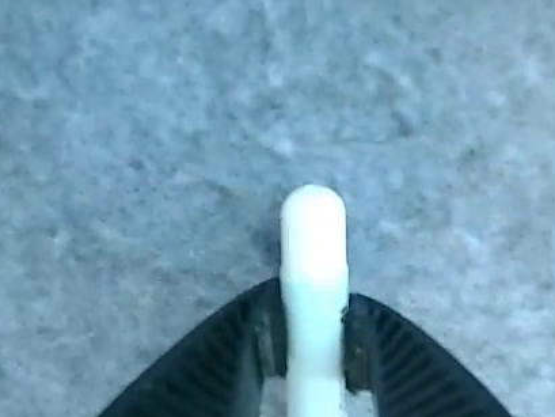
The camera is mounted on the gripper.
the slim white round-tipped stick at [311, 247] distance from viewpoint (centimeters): 12
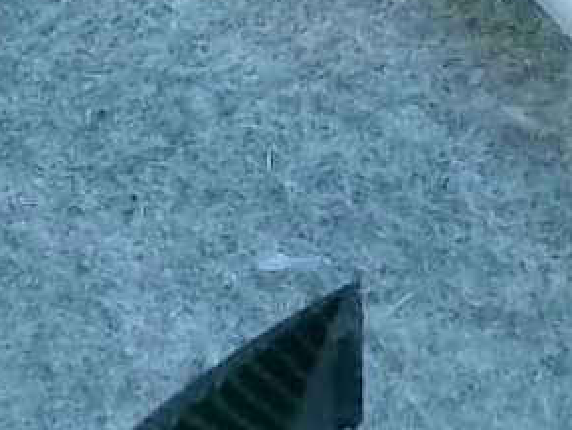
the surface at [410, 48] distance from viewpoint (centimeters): 20
